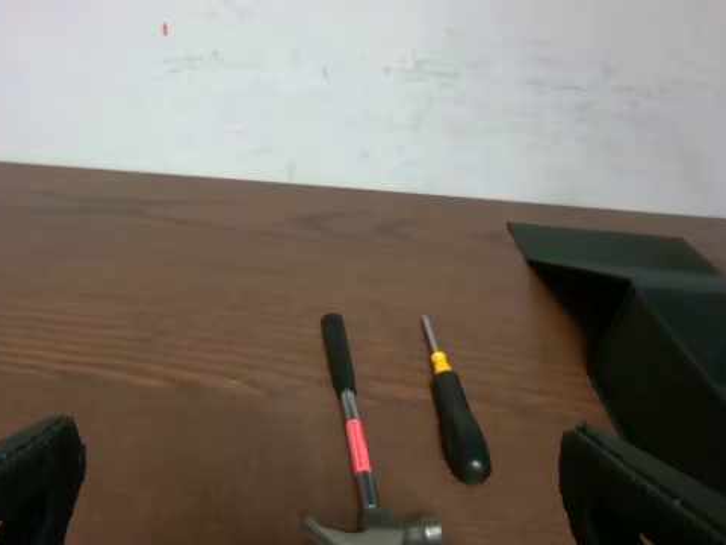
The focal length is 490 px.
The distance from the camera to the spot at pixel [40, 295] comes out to 37.8 cm.
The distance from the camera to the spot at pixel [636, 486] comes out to 7.6 cm.
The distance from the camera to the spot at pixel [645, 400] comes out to 30.4 cm.
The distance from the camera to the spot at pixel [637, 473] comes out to 7.6 cm.
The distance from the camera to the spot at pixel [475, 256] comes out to 50.2 cm.
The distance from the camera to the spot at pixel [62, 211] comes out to 50.2 cm.
